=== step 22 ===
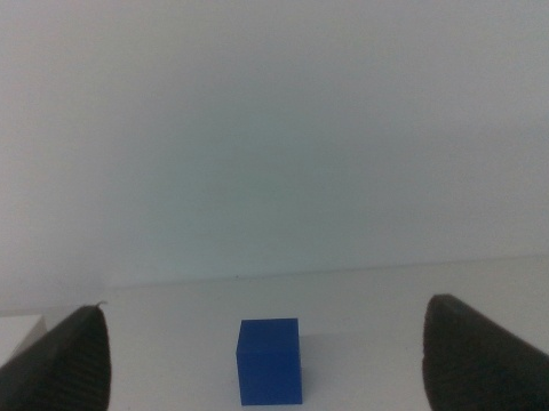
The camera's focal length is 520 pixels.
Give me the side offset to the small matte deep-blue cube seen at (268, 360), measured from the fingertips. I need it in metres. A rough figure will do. right by 0.01 m
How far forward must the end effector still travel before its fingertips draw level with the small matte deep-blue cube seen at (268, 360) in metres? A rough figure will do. approx. 0.24 m
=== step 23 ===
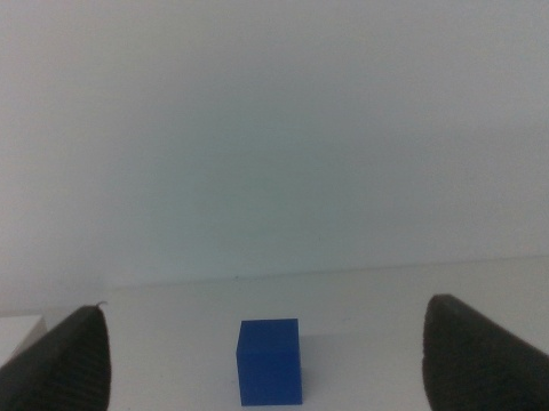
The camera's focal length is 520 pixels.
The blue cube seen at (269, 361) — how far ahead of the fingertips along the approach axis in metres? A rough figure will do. approx. 0.24 m
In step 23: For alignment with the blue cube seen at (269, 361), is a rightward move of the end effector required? yes
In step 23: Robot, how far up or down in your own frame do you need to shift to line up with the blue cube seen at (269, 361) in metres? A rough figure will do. down by 0.19 m
